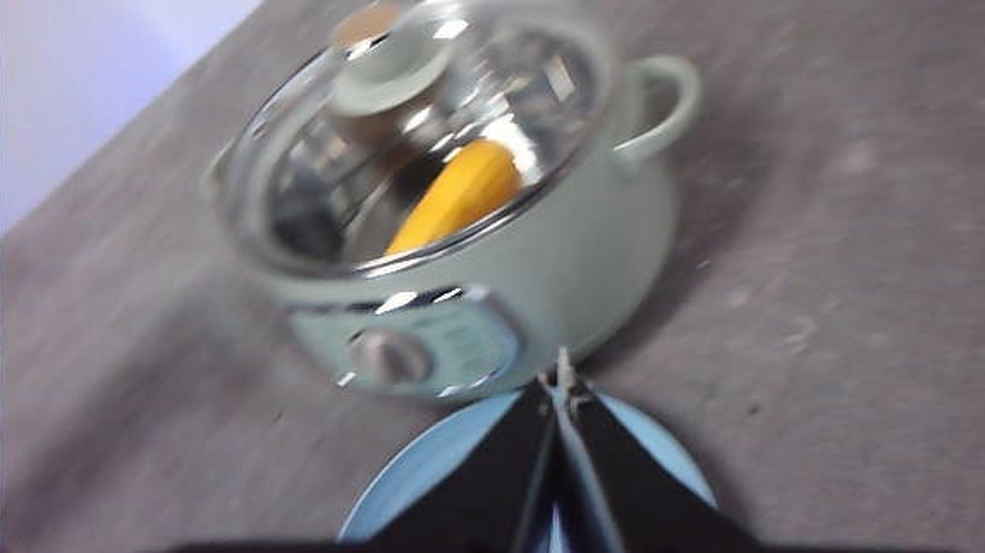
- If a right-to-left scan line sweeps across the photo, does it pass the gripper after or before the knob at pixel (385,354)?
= before
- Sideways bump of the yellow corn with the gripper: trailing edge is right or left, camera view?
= right
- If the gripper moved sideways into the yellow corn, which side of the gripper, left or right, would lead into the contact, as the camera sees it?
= left
